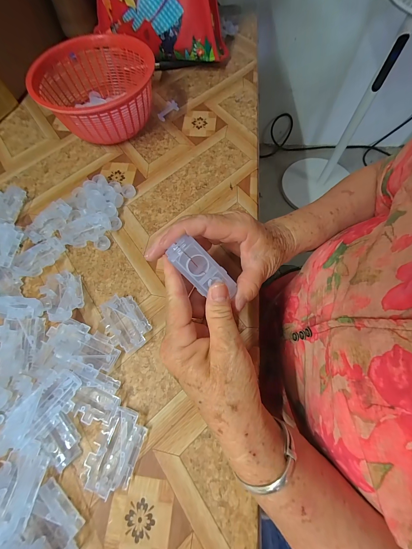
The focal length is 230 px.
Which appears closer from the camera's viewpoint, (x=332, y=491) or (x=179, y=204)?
(x=332, y=491)

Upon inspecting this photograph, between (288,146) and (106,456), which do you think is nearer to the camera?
(106,456)

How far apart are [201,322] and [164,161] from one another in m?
0.292

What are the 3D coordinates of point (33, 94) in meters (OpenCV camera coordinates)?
(-0.246, -0.257, 0.328)

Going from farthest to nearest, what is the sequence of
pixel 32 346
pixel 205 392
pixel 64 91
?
pixel 64 91, pixel 32 346, pixel 205 392

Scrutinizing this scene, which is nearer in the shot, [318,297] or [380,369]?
[380,369]

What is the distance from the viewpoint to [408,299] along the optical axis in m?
0.178

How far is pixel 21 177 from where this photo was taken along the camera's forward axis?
1.251 feet

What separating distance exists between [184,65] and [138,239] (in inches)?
17.43

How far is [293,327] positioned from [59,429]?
282 millimetres

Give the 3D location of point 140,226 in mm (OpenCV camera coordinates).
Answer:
(-95, -69, 334)

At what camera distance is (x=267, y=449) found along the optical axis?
0.542ft

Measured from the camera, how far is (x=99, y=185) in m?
0.347

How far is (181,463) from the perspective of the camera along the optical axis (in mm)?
226

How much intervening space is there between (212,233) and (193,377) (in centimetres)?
11.9

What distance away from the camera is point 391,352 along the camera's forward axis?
177 millimetres

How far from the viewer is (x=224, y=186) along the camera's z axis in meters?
0.354

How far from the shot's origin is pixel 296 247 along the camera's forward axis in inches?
10.58

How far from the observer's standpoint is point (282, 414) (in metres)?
0.319

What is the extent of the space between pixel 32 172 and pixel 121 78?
25.0 centimetres

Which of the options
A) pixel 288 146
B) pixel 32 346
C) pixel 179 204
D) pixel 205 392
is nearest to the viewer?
pixel 205 392

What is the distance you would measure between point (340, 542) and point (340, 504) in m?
0.020

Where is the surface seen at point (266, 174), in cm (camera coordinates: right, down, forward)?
(41.5, -68.8, 158.2)
